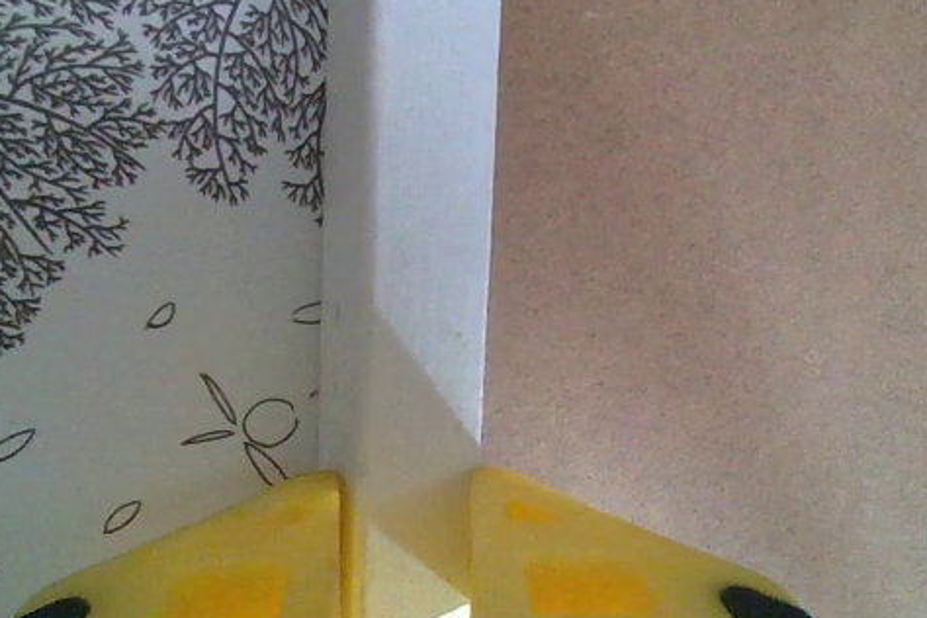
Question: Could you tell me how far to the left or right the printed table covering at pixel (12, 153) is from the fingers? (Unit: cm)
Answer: left by 4

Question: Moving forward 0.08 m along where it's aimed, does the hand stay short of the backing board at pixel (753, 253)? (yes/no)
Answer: No.

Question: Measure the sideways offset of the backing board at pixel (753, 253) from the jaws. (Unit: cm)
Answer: right by 6

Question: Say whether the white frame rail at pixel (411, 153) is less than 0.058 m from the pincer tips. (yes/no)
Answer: Yes.

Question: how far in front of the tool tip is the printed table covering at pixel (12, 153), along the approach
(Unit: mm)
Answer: 6

